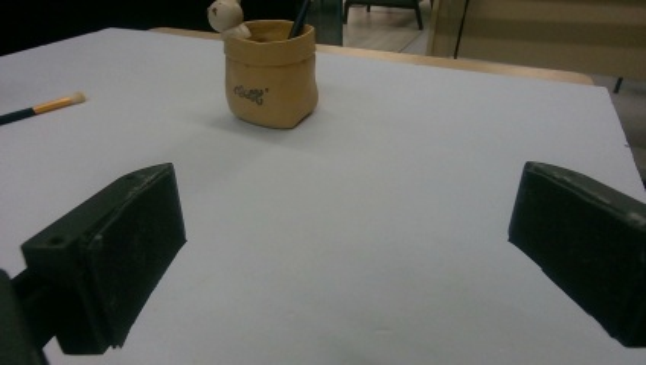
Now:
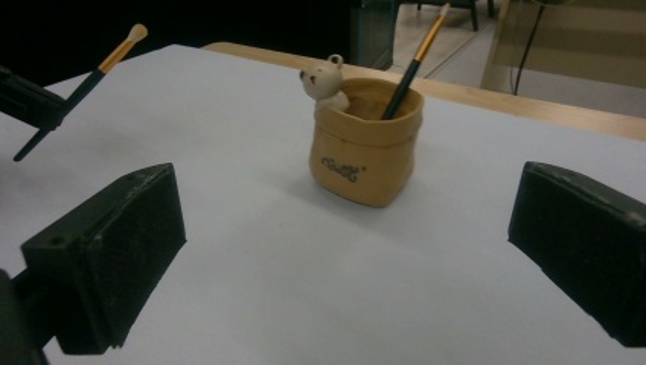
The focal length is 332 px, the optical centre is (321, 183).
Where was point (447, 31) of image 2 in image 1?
[395, 30]
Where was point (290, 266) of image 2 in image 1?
[204, 172]
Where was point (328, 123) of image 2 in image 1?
[233, 52]
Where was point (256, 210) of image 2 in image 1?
[178, 139]
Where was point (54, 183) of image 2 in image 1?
out of view
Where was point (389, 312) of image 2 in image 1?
[283, 192]
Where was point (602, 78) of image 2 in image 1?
[524, 62]
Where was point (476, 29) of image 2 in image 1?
[421, 28]
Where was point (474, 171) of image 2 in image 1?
[373, 101]
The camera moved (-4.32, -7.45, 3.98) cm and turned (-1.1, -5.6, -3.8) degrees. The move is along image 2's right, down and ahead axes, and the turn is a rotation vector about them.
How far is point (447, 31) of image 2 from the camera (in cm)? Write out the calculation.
Match in image 1: (395, 30)
Lens distortion: small
With the camera's turn undone = (395, 30) rotated by (1.1, 5.6, 3.8) degrees = (441, 24)
Disparity in y = 24 - 31 = -7 px, too small to triangulate
Depth by eye ≈ 294.5 cm
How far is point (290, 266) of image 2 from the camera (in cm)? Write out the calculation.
Match in image 1: (204, 172)
Lens distortion: small
With the camera's turn undone = (204, 172) rotated by (1.1, 5.6, 3.8) degrees = (240, 160)
Disparity in y = 160 - 266 = -106 px
Pixels from centre = 160 - 183 = -23 px
Depth = (focal length * move down - pixels from centre * move ahead) / disparity = (332 * (-7.45) - (-23) * 3.98) / (-106) = (-2473.4 - (-91.54)) / (-106) = -2381.86 / (-106) = 22.5 cm
